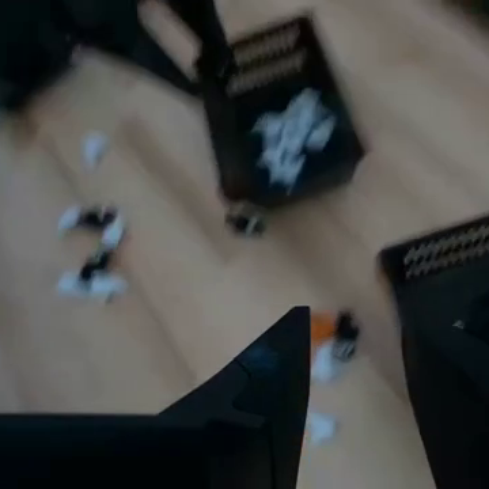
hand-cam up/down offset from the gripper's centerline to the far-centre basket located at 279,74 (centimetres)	up by 6.0
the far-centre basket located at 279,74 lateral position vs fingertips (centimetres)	left by 4.2
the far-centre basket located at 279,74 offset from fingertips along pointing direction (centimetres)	35.3
